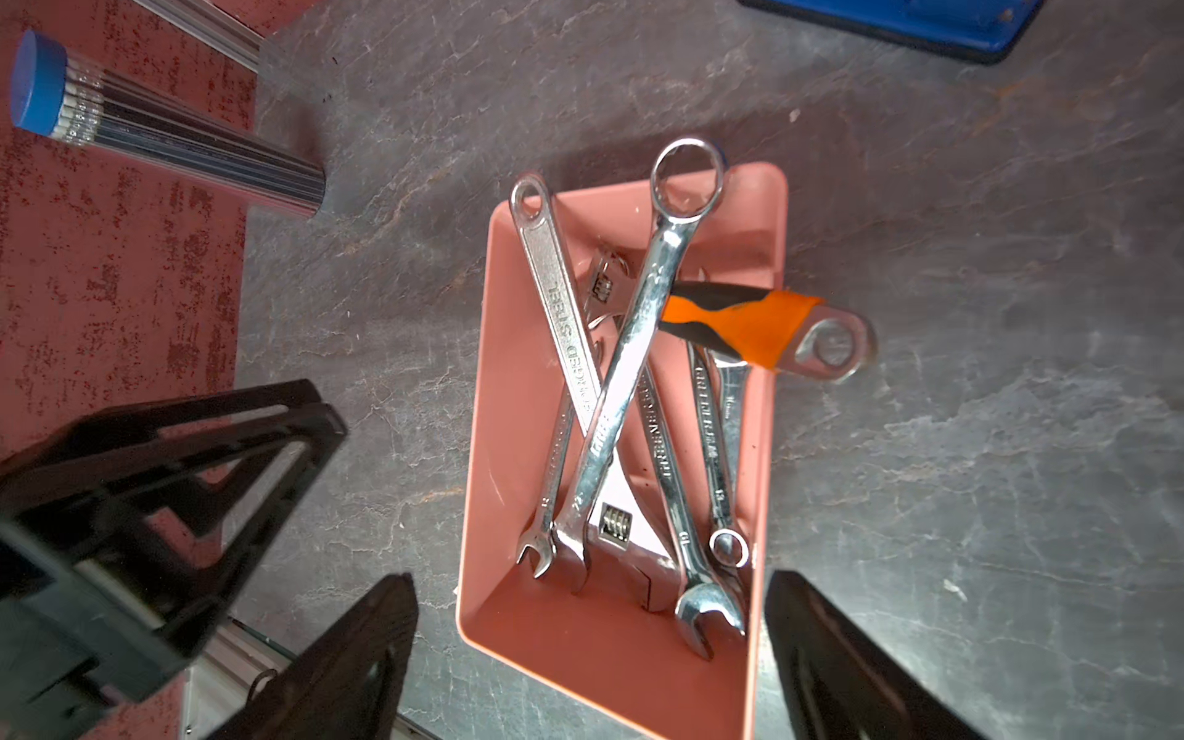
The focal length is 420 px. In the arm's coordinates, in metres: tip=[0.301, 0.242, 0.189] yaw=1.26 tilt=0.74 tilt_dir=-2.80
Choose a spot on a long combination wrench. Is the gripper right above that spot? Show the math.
Long combination wrench: at (624, 359)
Spot straight below the gripper: (727, 485)
Error right in the image ≈ -0.039 m
Error up in the image ≈ 0.064 m
Image right, in the arm's axes = (cos(yaw), sin(yaw)) = (cos(1.26), sin(1.26)) = (0.306, 0.952)
Image up, in the arm's axes = (-sin(yaw), cos(yaw)) = (-0.952, 0.306)
Move = error right · image right + error up · image up = -0.039 · (0.306, 0.952) + 0.064 · (-0.952, 0.306) = (-0.073, -0.018) m
New position = tip + move = (0.301, 0.242) + (-0.073, -0.018) = (0.228, 0.224) m
Distance to move = √((-0.073)² + (-0.018)²) = 0.075 m
Lined up (within 0.02 m)? 0.075 ≥ 0.02, so no
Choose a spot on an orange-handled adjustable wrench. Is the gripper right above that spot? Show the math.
Orange-handled adjustable wrench: at (744, 320)
Spot straight below the gripper: (727, 485)
Error right in the image ≈ 0.025 m
Error up in the image ≈ 0.072 m
Image right, in the arm's axes = (cos(yaw), sin(yaw)) = (cos(1.26), sin(1.26)) = (0.306, 0.952)
Image up, in the arm's axes = (-sin(yaw), cos(yaw)) = (-0.952, 0.306)
Move = error right · image right + error up · image up = 0.025 · (0.306, 0.952) + 0.072 · (-0.952, 0.306) = (-0.061, 0.046) m
New position = tip + move = (0.301, 0.242) + (-0.061, 0.046) = (0.240, 0.288) m
Distance to move = √((-0.061)² + 0.046²) = 0.076 m
Lined up (within 0.02 m)? 0.076 ≥ 0.02, so no
